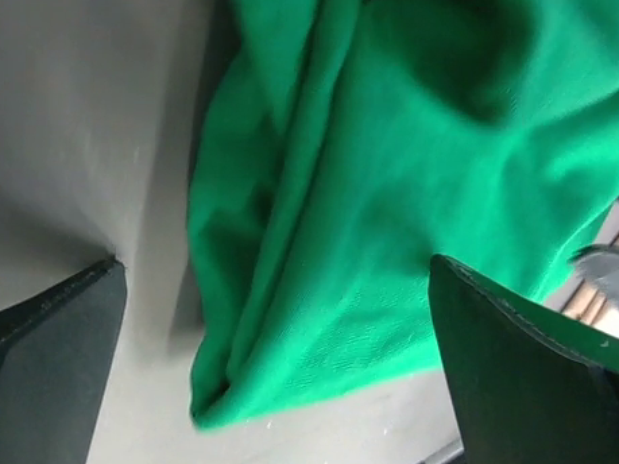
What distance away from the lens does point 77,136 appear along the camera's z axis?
116 millimetres

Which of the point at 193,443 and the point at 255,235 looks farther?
the point at 193,443

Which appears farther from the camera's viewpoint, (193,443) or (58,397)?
(193,443)

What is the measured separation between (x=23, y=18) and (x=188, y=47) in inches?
1.44

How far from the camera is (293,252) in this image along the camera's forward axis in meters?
0.137

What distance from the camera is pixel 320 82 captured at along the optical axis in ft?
0.369

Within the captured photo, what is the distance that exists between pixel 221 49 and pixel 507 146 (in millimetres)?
85

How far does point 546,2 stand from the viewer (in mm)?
92

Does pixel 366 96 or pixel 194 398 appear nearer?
pixel 366 96

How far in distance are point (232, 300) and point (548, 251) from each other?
4.02 inches

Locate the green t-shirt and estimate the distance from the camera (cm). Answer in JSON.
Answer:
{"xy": [371, 122], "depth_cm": 11.9}

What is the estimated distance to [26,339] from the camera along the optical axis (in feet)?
0.293

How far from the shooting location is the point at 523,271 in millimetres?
178

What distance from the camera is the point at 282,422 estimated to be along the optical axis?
0.282 metres

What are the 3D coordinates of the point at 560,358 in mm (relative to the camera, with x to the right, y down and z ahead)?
(37, 19, 83)

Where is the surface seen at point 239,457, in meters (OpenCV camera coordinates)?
(-0.037, 0.117, 0.276)

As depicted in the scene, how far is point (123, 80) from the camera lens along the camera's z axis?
4.51 inches

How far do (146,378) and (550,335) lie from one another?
141 mm
